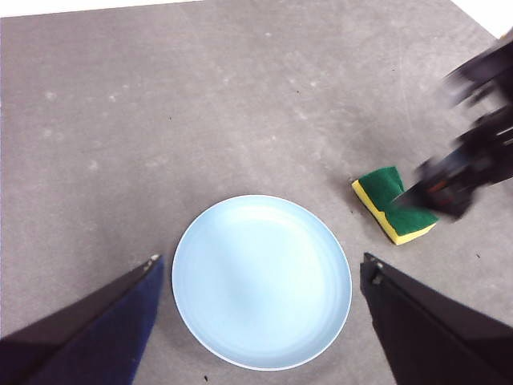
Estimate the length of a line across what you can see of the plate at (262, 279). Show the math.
Physical span ≈ 20.4 cm
Edges: (171, 283), (351, 283)
Apparent span = 351 - 171 = 180 px
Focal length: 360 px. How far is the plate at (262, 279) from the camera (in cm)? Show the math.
Distance from the camera = focal length * physical span / apparent span = 360 * 20.4 / 180 = 40.8 cm
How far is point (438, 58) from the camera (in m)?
0.795
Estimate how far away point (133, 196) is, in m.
0.456
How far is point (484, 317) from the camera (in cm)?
8.6
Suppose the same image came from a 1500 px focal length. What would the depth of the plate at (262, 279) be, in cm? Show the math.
Distance from the camera = focal length * physical span / apparent span = 1500 * 20.4 / 180 = 170.0 cm
